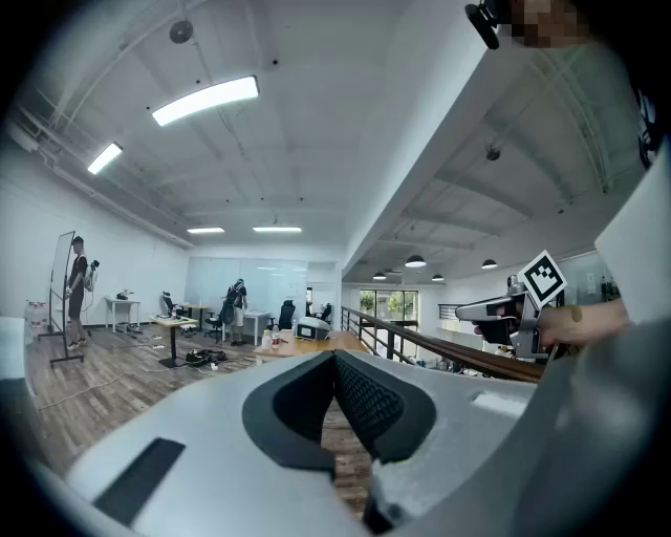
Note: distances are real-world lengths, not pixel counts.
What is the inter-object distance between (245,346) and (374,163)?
4.44 m

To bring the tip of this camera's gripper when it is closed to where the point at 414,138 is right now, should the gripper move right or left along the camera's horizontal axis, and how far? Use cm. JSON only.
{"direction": "right", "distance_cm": 57.2}

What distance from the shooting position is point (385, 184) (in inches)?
59.64

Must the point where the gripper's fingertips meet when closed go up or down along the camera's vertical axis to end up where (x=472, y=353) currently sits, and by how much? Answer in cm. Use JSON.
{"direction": "down", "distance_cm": 35.9}

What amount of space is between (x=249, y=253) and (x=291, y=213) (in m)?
1.99

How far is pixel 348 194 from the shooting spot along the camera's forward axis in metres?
3.83

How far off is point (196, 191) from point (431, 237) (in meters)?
7.85

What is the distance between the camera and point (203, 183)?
2995 millimetres

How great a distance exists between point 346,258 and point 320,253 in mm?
1057

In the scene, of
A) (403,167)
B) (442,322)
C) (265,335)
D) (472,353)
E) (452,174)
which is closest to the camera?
(472,353)

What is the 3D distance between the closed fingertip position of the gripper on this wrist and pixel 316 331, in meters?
1.70

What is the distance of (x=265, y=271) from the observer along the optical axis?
479.7 centimetres

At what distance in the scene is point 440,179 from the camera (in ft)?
9.40

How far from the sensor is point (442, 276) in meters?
7.11

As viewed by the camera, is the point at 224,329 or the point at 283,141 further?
the point at 224,329

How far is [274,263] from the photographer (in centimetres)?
488.3

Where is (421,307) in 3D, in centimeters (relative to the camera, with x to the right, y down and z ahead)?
(420.8, 182.6, 703.5)

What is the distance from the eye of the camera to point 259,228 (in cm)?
368.8

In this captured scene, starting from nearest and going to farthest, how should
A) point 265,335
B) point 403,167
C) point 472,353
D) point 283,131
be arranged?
point 472,353
point 403,167
point 265,335
point 283,131

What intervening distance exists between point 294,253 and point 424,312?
652.9 centimetres

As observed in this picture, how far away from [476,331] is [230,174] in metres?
4.46

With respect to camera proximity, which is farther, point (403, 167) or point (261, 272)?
point (261, 272)

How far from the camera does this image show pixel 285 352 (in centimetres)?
125.6

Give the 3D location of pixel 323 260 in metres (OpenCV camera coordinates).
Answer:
(-0.383, -0.310, 4.991)

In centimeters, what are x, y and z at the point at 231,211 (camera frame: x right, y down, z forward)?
(-305.5, -173.5, 399.2)

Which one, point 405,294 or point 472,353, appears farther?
point 405,294

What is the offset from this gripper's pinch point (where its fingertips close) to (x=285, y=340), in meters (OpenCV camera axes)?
(-0.551, 0.713, 1.494)
